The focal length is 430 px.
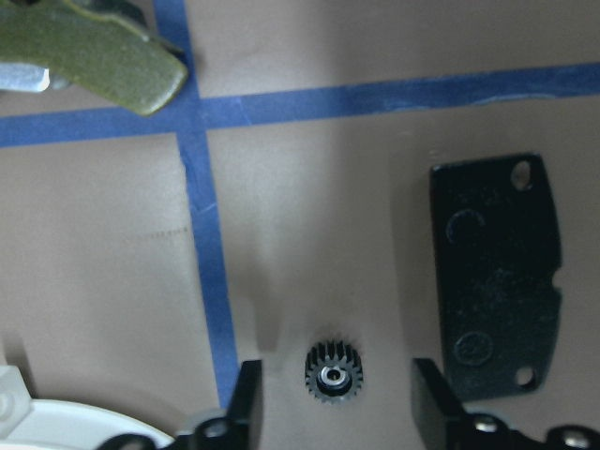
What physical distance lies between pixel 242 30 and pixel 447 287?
10.8 centimetres

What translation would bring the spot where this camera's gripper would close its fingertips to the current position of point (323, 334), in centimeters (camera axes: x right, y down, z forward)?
(-0.4, -1.7, 0.5)

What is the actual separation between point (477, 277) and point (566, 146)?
0.053m

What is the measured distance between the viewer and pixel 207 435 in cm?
10.7

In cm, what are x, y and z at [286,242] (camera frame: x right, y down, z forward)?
(-0.6, 0.7, 15.6)

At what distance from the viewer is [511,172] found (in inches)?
5.52

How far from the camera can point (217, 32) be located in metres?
0.137

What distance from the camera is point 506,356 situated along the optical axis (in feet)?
0.512

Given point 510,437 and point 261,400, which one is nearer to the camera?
point 510,437

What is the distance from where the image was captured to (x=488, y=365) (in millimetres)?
157

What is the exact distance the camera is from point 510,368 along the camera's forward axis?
15.8cm

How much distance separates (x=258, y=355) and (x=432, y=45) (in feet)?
0.415

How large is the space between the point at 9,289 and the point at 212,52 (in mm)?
116

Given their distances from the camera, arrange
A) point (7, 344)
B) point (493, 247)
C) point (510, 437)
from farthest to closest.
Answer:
point (7, 344) > point (493, 247) > point (510, 437)

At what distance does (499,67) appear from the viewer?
13.9cm

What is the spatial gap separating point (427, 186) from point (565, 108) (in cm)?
5.1

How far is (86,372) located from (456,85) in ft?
0.568

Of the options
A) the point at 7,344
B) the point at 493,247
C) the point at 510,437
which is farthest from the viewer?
the point at 7,344

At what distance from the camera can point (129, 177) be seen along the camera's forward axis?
5.90 inches

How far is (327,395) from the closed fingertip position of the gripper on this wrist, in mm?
7

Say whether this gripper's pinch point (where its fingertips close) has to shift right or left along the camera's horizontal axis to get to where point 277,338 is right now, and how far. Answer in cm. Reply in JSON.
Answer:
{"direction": "left", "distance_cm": 2.2}

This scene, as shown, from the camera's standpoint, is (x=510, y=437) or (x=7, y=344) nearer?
(x=510, y=437)

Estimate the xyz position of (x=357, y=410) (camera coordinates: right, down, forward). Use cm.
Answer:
(2.1, 7.5, 17.4)

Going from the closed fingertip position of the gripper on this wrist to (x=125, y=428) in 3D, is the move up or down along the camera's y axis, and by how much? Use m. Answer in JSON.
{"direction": "down", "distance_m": 0.022}

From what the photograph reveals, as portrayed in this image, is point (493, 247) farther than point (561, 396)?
No

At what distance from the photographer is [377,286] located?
0.524ft

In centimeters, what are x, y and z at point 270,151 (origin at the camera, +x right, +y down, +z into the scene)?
(-1.1, -2.5, 14.7)
